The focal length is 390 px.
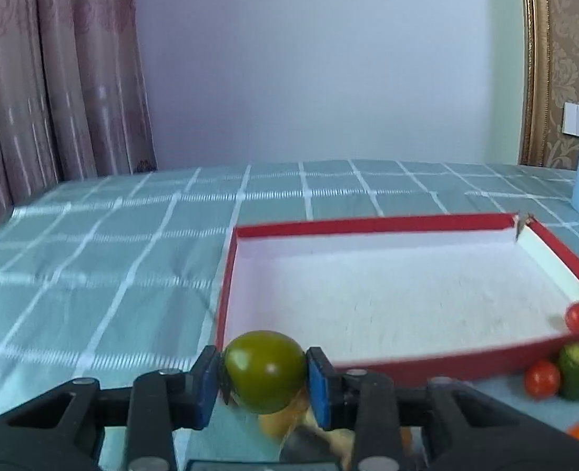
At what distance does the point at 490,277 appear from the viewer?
33.2cm

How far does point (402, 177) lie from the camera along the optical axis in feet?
2.007

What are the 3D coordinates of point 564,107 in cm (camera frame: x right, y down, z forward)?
(76.7, -36.7, 85.3)

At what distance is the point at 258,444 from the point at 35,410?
0.148m

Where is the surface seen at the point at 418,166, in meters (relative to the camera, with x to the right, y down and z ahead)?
(0.233, -0.126, 0.674)

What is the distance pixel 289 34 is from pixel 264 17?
3.74 inches

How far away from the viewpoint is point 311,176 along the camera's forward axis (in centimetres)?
61.1

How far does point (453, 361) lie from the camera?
0.206m

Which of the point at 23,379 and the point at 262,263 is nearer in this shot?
the point at 23,379

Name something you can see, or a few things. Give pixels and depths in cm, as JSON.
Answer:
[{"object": "red box", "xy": [423, 366], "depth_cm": 20.6}]

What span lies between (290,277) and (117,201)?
1.110 feet

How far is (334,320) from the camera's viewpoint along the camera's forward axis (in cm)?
28.9

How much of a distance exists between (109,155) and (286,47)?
65.4 cm

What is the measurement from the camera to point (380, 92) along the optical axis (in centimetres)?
109.4

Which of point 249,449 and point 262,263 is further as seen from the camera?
point 262,263

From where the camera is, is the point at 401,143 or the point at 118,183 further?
the point at 401,143

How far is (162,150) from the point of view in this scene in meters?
1.333

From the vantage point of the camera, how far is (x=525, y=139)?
0.925 m
